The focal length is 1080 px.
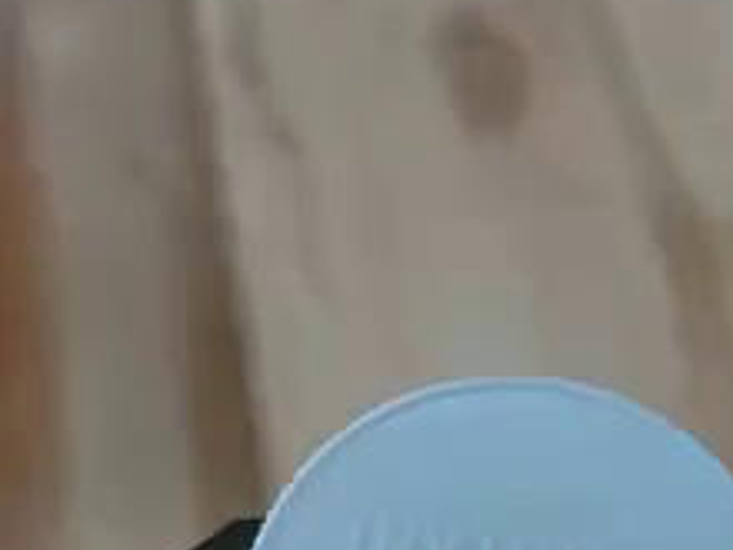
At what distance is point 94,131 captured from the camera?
10.62 inches

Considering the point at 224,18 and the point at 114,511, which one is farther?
the point at 224,18

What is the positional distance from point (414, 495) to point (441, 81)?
0.596 feet

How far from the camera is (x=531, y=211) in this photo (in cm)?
23.5

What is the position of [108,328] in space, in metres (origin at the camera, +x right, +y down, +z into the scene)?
(-0.057, 0.012, 0.244)

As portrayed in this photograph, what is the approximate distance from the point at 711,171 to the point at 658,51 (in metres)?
0.033

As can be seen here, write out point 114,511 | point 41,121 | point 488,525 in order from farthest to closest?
1. point 41,121
2. point 114,511
3. point 488,525

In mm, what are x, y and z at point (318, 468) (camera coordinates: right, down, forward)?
(-4, 16, 88)

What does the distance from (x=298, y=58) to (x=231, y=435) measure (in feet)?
0.312

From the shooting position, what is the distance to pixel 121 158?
10.41 inches

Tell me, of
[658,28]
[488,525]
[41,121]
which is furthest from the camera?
[41,121]

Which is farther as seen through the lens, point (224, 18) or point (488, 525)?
point (224, 18)

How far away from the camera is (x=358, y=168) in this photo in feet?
0.818

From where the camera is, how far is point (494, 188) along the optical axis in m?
0.240

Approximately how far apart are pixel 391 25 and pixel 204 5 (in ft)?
0.161

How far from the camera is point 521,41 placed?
0.256 m

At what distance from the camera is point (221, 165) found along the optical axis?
0.258 m

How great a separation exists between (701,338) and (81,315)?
13.6cm

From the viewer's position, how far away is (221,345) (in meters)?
0.236

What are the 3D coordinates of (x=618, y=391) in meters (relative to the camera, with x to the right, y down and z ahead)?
(0.050, 0.023, 0.213)

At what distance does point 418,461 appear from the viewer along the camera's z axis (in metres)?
0.086

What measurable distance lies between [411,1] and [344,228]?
62 mm

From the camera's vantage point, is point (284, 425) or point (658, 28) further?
point (658, 28)
